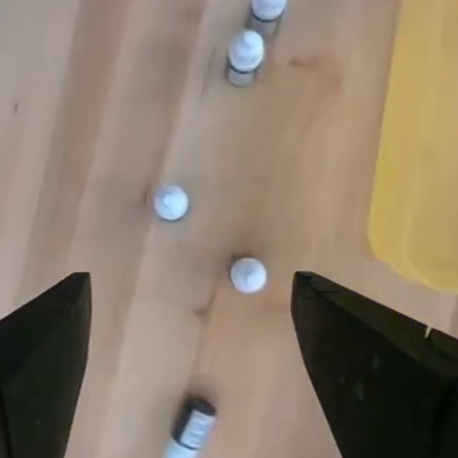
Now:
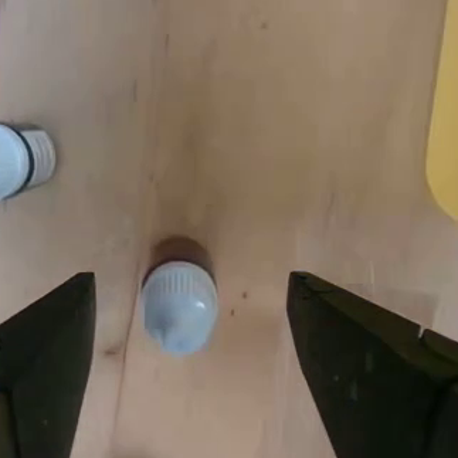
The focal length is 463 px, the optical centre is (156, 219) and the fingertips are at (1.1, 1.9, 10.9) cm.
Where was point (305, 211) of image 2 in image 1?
[308, 246]
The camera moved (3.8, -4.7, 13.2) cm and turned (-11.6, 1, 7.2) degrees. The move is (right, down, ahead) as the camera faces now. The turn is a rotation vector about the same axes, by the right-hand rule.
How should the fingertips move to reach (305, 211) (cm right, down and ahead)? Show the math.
Same point in image 1: (308, 246)
Lens distortion: small
With the camera's turn undone = (308, 246) rotated by (11.6, -1, -7.2) degrees = (297, 133)
Disparity in y = 133 - 211 = -78 px
Pixels from centre = 133 - 219 = -86 px
Depth = (focal length * move down - pixels from centre * move ahead) / disparity = (463 * (-4.7) - (-86) * 13.2) / (-78) = (-2176.1 - (-1135.2)) / (-78) = -1040.9 / (-78) = 13.3 cm
Right of the camera = (x - centre x) * depth / focal length = (305 - 156) * 13.3 / 463 = 4.3 cm
Down from the camera = (y - centre y) * depth / focal length = (211 - 219) * 13.3 / 463 = -0.2 cm
Offset = (right, down, depth) - fingertips = (4.3, -0.2, 13.3) - (1.1, 1.9, 10.9) = (3.2, -2.1, 2.4) cm
Between the fingers? no
